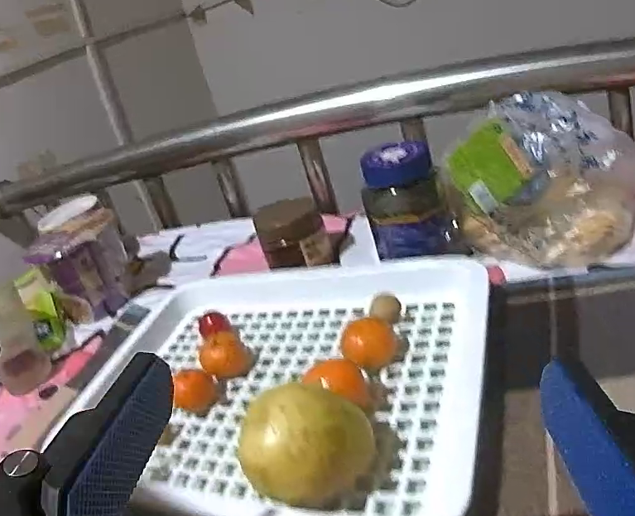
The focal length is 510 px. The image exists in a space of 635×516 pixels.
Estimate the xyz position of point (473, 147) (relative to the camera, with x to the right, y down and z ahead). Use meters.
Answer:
(0.137, -0.097, 0.427)

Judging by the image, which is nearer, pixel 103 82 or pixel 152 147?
pixel 152 147

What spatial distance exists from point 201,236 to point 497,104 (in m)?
0.456

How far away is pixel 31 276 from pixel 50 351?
15.3 cm

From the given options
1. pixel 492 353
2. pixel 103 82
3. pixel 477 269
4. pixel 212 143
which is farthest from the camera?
pixel 103 82

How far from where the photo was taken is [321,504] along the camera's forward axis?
25.9 centimetres

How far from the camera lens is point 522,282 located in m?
0.416

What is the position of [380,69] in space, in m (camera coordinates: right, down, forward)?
(0.207, -0.631, 1.617)

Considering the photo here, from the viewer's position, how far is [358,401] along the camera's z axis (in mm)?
317

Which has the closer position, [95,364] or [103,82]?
[95,364]

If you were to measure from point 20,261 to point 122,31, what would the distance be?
2.647 feet

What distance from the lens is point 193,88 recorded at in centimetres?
177.5

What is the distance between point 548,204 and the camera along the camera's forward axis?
1.321 ft

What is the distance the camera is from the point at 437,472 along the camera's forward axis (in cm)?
27.2

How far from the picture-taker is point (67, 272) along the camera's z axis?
1.805ft

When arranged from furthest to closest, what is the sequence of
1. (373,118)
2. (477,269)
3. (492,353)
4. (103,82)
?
(103,82) → (373,118) → (477,269) → (492,353)

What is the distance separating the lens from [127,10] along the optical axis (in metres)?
1.447

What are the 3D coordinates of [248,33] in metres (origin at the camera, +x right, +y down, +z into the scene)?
(-0.256, -0.798, 1.691)

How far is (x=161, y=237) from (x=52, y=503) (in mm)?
703

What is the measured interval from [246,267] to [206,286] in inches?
3.98

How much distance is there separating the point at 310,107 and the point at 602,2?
1.216 meters

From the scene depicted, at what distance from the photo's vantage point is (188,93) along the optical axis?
174.2 centimetres
